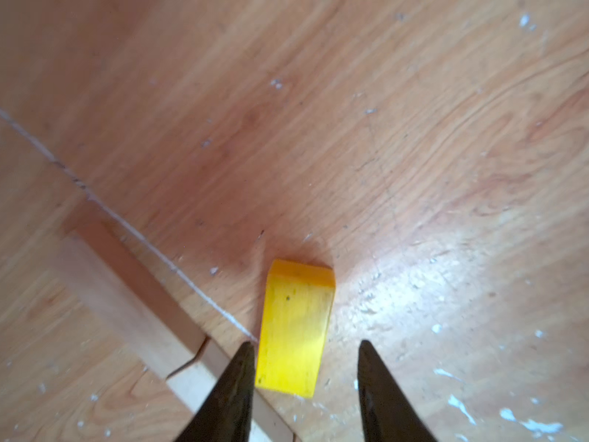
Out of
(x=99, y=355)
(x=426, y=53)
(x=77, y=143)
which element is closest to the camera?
(x=426, y=53)

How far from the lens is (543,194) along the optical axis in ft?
0.311

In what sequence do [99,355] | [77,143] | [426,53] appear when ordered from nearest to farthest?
[426,53] < [77,143] < [99,355]

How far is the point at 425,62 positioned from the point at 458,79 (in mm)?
14

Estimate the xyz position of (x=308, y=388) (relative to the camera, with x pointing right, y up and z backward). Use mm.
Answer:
(7, -74, -119)

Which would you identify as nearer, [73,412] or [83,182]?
[83,182]

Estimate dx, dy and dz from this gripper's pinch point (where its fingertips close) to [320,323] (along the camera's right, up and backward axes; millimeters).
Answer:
(7, 7, -10)

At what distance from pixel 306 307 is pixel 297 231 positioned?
0.031 meters

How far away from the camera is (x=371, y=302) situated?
118 mm

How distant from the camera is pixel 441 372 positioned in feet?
0.412

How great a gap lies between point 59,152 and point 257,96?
93 millimetres

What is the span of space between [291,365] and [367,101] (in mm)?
111

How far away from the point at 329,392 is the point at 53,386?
0.550 ft

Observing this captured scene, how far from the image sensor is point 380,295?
4.59 inches

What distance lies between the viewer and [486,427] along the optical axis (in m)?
0.133

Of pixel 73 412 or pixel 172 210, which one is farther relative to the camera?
pixel 73 412

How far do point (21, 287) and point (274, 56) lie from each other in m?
0.173

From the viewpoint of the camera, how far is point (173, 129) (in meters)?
0.105

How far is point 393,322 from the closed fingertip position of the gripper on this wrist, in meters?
0.050

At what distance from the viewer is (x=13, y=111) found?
111 mm

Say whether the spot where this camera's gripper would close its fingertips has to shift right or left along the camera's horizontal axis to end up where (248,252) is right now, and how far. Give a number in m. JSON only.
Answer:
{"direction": "left", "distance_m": 0.026}

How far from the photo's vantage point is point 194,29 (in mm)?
93

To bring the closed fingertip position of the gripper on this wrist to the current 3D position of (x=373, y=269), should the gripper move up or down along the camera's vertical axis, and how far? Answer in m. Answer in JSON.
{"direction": "up", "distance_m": 0.027}

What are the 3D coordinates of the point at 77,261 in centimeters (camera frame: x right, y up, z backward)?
(-9.6, -1.7, -11.5)

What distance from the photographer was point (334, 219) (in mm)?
108

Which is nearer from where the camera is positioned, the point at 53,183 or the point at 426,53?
the point at 426,53

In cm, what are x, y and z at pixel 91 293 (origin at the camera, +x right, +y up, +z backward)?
(-9.3, -3.1, -11.9)
